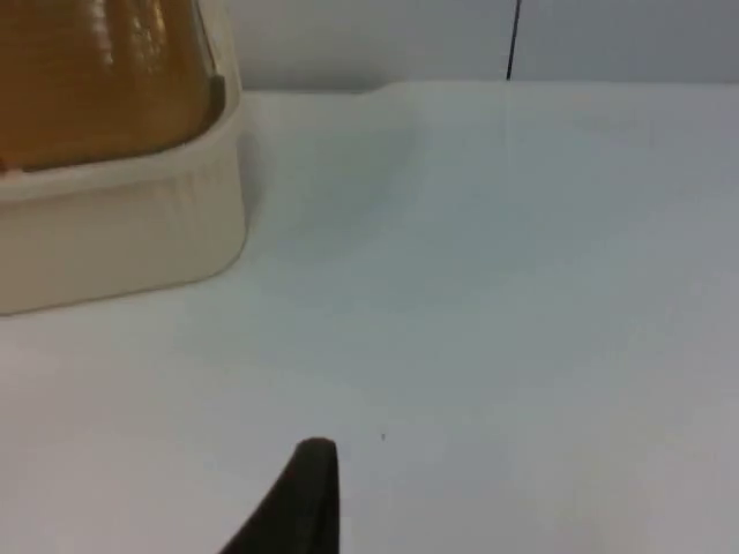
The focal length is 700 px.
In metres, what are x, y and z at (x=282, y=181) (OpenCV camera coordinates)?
(-0.077, -0.104, 0.631)

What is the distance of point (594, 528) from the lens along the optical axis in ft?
1.29

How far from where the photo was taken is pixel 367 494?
41.1 centimetres

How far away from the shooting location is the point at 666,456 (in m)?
0.42

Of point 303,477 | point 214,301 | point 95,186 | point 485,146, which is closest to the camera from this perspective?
point 303,477

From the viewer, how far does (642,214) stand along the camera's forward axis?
588mm

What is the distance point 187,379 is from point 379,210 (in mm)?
222

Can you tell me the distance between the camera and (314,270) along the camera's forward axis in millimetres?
547

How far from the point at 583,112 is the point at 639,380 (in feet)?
1.10

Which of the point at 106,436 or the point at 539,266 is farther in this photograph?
the point at 539,266

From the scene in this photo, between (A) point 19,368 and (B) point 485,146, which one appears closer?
(A) point 19,368

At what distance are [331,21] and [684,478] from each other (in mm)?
529

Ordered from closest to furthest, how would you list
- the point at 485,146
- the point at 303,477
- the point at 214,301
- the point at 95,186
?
the point at 303,477
the point at 95,186
the point at 214,301
the point at 485,146

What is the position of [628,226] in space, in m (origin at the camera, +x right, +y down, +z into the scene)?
(0.212, -0.057, 0.576)

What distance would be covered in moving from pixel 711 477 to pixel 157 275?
0.39m

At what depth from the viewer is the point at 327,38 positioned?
72.2cm

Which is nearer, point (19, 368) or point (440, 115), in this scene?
point (19, 368)

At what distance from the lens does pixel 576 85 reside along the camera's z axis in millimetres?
735

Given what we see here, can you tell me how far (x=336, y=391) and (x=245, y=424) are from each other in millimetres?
62

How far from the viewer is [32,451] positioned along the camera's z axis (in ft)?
1.43

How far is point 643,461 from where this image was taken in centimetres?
42.3

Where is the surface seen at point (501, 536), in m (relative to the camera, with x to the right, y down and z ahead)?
(0.074, 0.132, 0.391)

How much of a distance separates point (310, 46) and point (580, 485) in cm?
52.0
